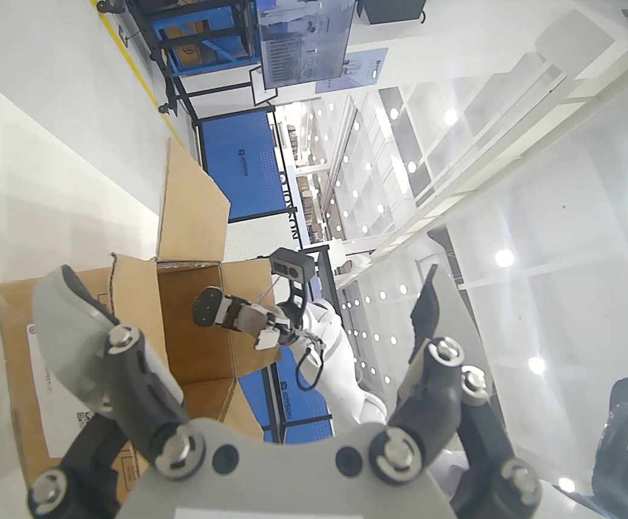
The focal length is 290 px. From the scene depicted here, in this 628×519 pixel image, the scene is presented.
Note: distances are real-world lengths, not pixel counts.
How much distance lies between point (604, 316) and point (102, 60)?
19.710 feet

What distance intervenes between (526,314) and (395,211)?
2723 millimetres

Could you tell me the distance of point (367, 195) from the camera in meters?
6.061

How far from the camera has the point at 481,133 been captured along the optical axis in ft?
14.590

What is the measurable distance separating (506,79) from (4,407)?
562.5 centimetres

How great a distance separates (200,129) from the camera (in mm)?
3563

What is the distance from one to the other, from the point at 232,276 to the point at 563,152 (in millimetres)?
5486

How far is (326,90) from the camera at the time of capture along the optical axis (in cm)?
368.1

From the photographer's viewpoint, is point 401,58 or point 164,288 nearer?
point 164,288

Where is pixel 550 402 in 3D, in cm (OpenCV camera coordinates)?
(349.5, 209.8, 435.8)

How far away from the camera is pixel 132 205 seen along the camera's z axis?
53.7 centimetres

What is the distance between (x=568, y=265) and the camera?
4139 millimetres

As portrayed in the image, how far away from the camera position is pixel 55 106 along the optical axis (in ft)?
3.855

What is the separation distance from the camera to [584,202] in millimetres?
4061

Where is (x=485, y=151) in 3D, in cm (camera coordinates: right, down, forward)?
(247.4, -155.1, 429.0)

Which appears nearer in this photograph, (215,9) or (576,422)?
(215,9)

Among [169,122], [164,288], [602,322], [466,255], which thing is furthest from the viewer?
[466,255]

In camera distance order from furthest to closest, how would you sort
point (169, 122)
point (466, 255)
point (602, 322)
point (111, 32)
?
point (466, 255), point (602, 322), point (169, 122), point (111, 32)

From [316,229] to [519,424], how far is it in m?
4.480

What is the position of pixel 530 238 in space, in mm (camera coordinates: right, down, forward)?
(3190, -308, 4421)

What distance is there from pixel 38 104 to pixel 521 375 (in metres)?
6.008

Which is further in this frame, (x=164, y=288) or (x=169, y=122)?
(x=169, y=122)

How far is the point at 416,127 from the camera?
510.0 cm
